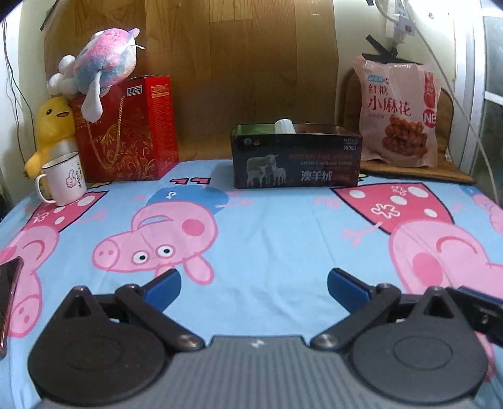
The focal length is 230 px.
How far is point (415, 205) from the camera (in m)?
0.302
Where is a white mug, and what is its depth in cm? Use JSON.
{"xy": [64, 179], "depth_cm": 32.1}
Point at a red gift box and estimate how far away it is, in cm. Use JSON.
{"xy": [132, 132], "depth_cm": 36.6}
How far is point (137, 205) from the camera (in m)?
0.323
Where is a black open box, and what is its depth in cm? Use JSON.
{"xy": [295, 155], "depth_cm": 33.4}
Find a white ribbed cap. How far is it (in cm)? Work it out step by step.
Location: (284, 125)
Endpoints: (273, 126), (294, 126)
Size in pixels = 294 - 273 = 21 px
Actual size: about 3.5 cm
Distance = focal length * actual size / size in pixels = 230 * 3.5 / 21 = 38.3 cm
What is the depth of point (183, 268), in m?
0.218
